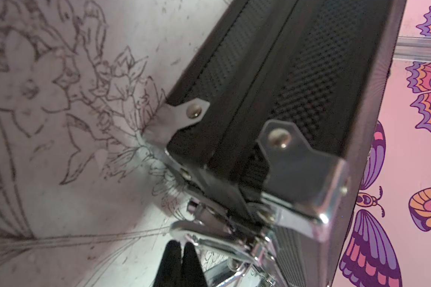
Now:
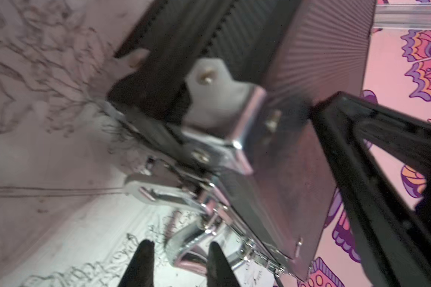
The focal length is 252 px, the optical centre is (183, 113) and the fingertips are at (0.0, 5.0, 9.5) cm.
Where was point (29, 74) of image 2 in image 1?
[95, 125]
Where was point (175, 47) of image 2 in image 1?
[237, 102]
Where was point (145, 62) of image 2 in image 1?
[205, 114]
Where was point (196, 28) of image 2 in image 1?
[258, 85]
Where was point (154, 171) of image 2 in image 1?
[198, 216]
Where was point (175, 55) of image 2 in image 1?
[239, 111]
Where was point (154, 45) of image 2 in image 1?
[212, 97]
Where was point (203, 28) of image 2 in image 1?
[265, 86]
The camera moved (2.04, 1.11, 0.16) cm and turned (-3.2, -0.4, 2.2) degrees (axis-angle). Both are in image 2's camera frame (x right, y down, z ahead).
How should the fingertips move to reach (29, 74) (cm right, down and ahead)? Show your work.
In image 1: (95, 125)
Lens distortion: small
Corrected for the turn = (95, 125) rotated by (3.2, 0.4, -2.2) degrees = (97, 114)
Disparity in x = 97 - 29 = 68 px
Pixels from centre = 97 - 183 = -86 px
Depth = (focal length · move right - pixels from centre · move ahead) / disparity = (252 · 2.04 - (-86) · 0.16) / 68 = (514.08 - (-13.76)) / 68 = 527.84 / 68 = 7.8 cm
Right of the camera = (x - centre x) · depth / focal length = (29 - 183) · 7.8 / 252 = -4.8 cm
Down from the camera = (y - centre y) · depth / focal length = (74 - 113) · 7.8 / 252 = -1.2 cm
From the fingertips = (right, down, depth) - fingertips = (-4.8, -1.2, 7.8) - (0.0, 5.0, 9.5) = (-4.8, -6.2, -1.7) cm
Between the fingers? no
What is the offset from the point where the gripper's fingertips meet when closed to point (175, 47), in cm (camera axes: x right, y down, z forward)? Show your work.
In image 1: (237, 102)
Lens distortion: small
Corrected for the turn = (237, 102) rotated by (3.2, 0.4, -2.2) degrees = (238, 86)
Disparity in x = 238 - 175 = 63 px
Pixels from centre = 238 - 183 = 55 px
Depth = (focal length · move right - pixels from centre · move ahead) / disparity = (252 · 2.04 - 55 · 0.16) / 63 = (514.08 - 8.8) / 63 = 505.28 / 63 = 8.0 cm
Right of the camera = (x - centre x) · depth / focal length = (175 - 183) · 8.0 / 252 = -0.3 cm
Down from the camera = (y - centre y) · depth / focal length = (47 - 113) · 8.0 / 252 = -2.1 cm
From the fingertips = (right, down, depth) - fingertips = (-0.3, -2.1, 8.0) - (0.0, 5.0, 9.5) = (-0.3, -7.1, -1.5) cm
Between the fingers? no
